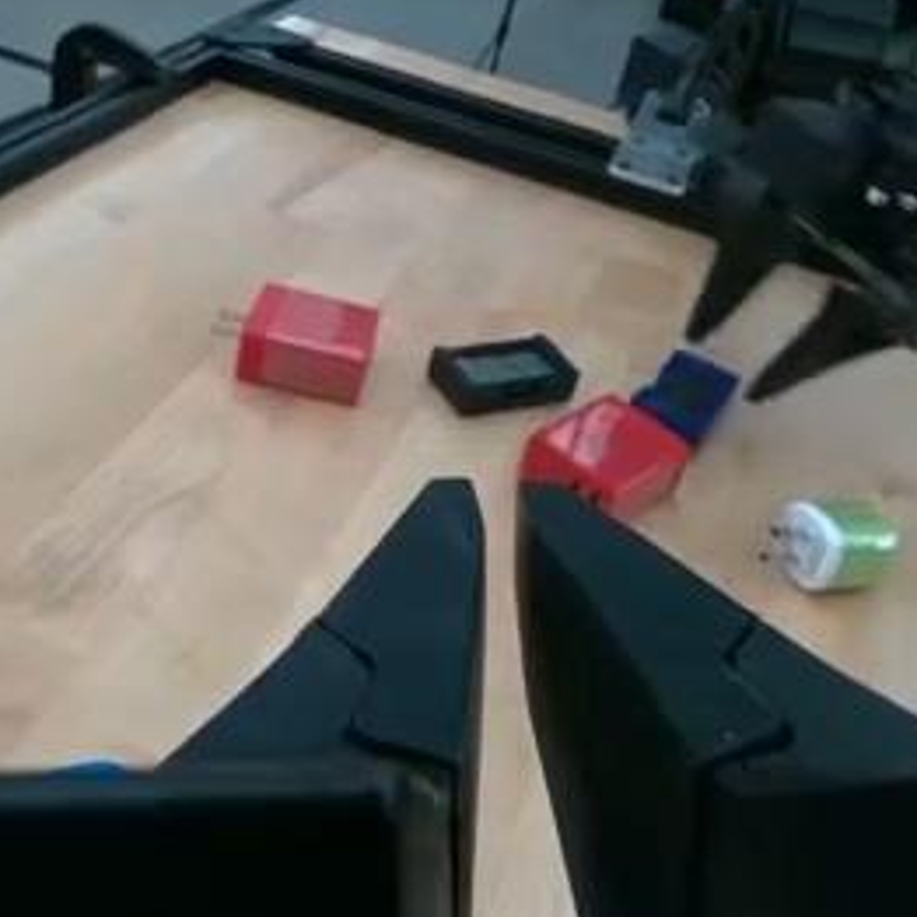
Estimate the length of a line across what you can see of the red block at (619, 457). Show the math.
Real span: about 6.0 cm
Edges: (544, 427), (677, 481)
Apparent span = sqrt((677 - 544)^2 + (481 - 427)^2) = 144 px
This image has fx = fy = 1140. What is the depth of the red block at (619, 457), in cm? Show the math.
Distance from the camera = focal length * real span / apparent span = 1140 * 6.0 / 144 = 47.5 cm
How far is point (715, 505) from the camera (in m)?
0.486
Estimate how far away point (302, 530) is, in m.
0.426
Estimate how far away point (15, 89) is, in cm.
279.0
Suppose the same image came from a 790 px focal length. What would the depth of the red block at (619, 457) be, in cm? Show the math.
Distance from the camera = focal length * real span / apparent span = 790 * 6.0 / 144 = 32.9 cm
